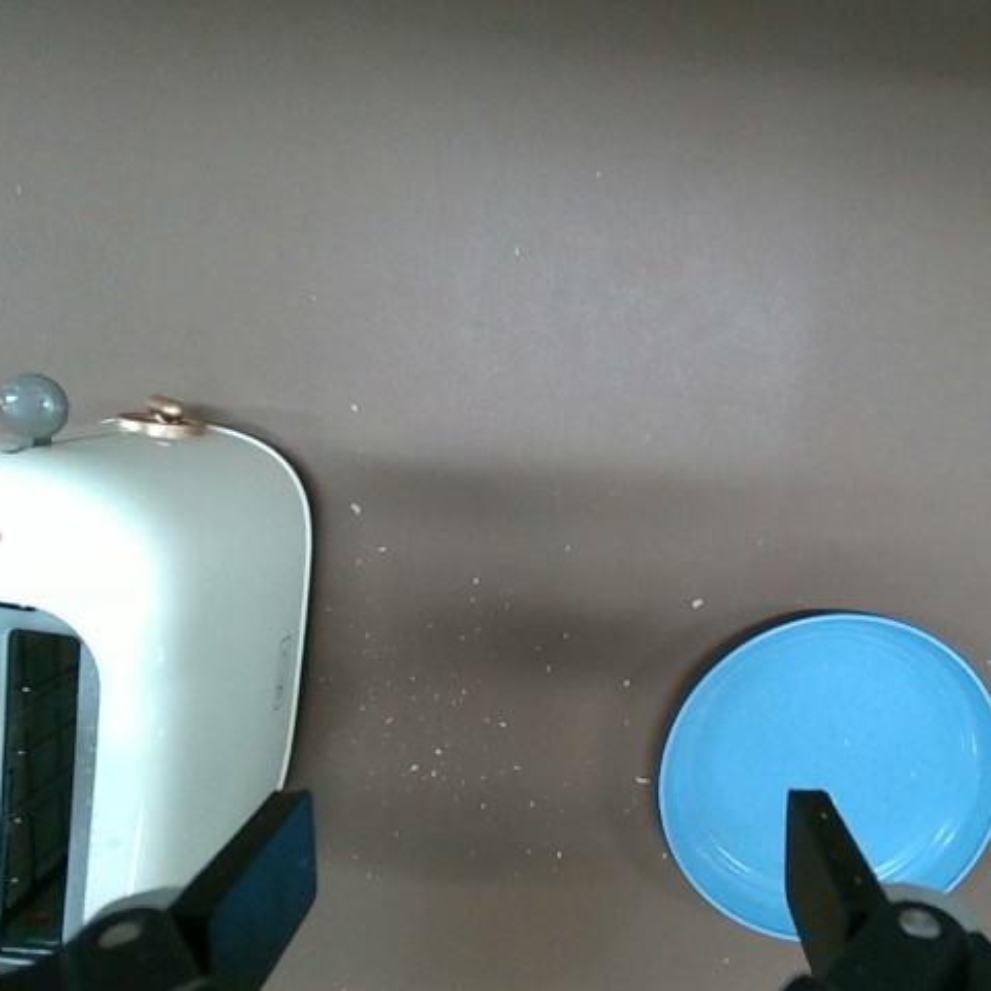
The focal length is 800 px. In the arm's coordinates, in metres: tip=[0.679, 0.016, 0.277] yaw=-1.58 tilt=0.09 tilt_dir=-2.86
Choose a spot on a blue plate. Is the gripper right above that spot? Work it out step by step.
Blue plate: at (835, 766)
Spot straight below the gripper: (571, 527)
Gap right in the picture: about 0.149 m
Gap up in the picture: about -0.146 m
Picture right, in the arm's axes = (cos(yaw), sin(yaw)) = (cos(-1.58), sin(-1.58)) = (-0.009, -1.000)
Picture up, in the arm's axes = (-sin(yaw), cos(yaw)) = (1.000, -0.009)
Move = gap right * picture right + gap up * picture up = 0.149 * (-0.009, -1.000) + (-0.146) * (1.000, -0.009) = (-0.147, -0.148) m
New position = tip + move = (0.679, 0.016) + (-0.147, -0.148) = (0.532, -0.132) m
Distance to move = sqrt((-0.147)^2 + (-0.148)^2) = 0.209 m
Lined up (within 0.02 m)? 0.209 >= 0.02, so no
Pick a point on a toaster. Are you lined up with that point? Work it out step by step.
Toaster: at (166, 622)
Spot straight below the gripper: (571, 527)
Gap right in the picture: about -0.145 m
Gap up in the picture: about 0.002 m
Picture right, in the arm's axes = (cos(yaw), sin(yaw)) = (cos(-1.58), sin(-1.58)) = (-0.009, -1.000)
Picture up, in the arm's axes = (-sin(yaw), cos(yaw)) = (1.000, -0.009)
Move = gap right * picture right + gap up * picture up = -0.145 * (-0.009, -1.000) + 0.002 * (1.000, -0.009) = (0.003, 0.145) m
New position = tip + move = (0.679, 0.016) + (0.003, 0.145) = (0.682, 0.161) m
Distance to move = sqrt(0.003^2 + 0.145^2) = 0.145 m
Lined up (within 0.02 m)? 0.145 >= 0.02, so no
